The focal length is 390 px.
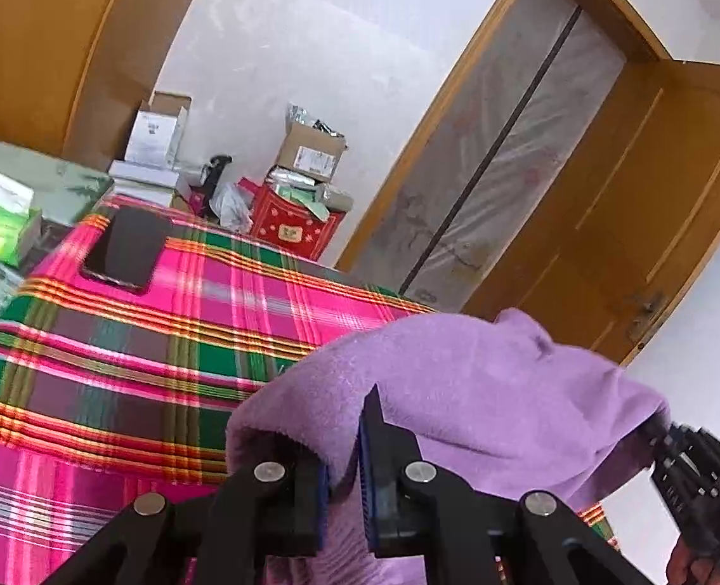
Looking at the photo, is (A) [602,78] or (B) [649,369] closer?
(B) [649,369]

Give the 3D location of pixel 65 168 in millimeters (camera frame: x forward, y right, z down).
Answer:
(642, -643, -274)

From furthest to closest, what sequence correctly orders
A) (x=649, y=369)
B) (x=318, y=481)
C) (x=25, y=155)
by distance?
(x=649, y=369), (x=25, y=155), (x=318, y=481)

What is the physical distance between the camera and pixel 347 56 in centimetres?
119.1

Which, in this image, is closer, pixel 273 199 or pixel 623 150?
pixel 273 199

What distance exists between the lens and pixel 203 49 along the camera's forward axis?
110.5cm

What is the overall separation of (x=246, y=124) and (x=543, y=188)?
149.8 centimetres

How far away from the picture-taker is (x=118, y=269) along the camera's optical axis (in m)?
0.347

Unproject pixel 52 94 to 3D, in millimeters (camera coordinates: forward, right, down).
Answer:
(624, -734, -479)

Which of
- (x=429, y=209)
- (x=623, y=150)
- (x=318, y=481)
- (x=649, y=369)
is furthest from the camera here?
(x=429, y=209)

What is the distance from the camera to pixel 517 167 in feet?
5.800

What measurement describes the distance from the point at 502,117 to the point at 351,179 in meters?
0.825

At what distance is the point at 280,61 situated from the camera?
117.5 centimetres

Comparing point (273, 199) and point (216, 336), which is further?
point (273, 199)

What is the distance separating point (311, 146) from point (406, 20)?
1.927ft

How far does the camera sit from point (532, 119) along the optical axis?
163.0 cm

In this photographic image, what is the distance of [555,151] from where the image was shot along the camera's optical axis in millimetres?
1733

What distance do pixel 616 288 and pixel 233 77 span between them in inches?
61.25

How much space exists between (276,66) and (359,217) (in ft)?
2.238

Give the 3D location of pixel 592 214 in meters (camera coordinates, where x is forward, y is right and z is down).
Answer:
(1.447, 1.008, -0.334)

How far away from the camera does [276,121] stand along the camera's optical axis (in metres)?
1.295

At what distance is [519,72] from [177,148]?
1.528 m

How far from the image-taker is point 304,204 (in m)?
1.188
